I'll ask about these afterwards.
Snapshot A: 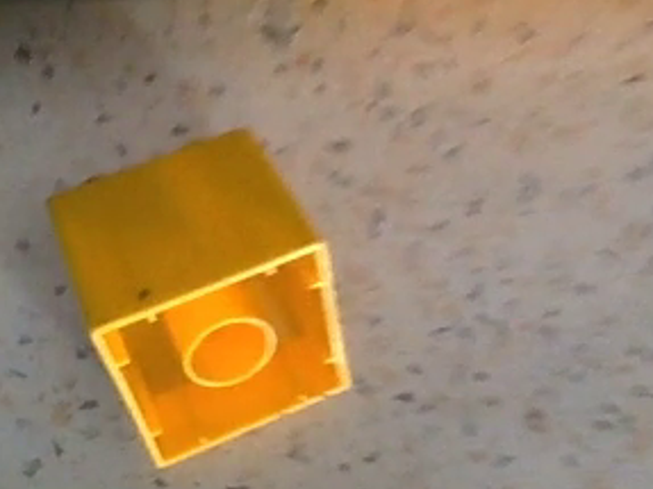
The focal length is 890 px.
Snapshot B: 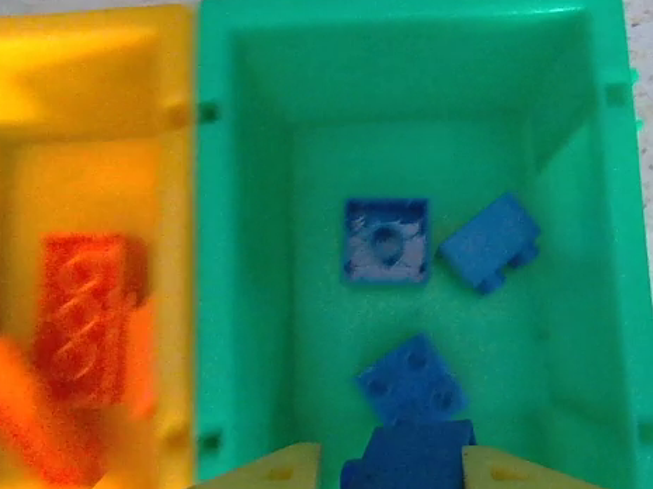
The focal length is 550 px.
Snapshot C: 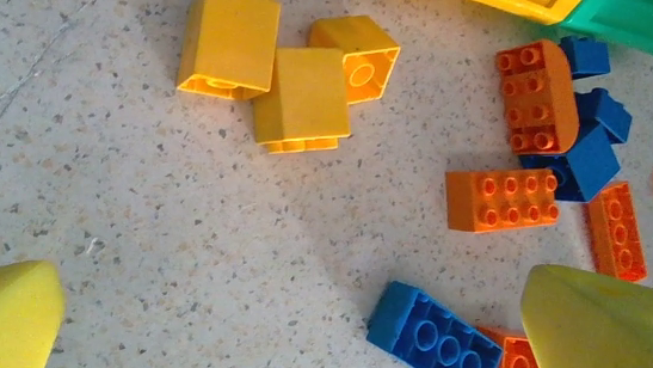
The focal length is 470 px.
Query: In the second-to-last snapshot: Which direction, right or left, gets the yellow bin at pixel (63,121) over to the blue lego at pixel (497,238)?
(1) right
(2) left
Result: (1)
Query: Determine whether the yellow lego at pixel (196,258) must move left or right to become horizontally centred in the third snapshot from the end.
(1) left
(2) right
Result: (2)
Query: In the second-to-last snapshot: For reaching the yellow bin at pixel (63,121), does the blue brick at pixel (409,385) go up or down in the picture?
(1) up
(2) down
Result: (1)
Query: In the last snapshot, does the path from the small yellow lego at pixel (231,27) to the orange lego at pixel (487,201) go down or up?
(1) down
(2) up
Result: (1)
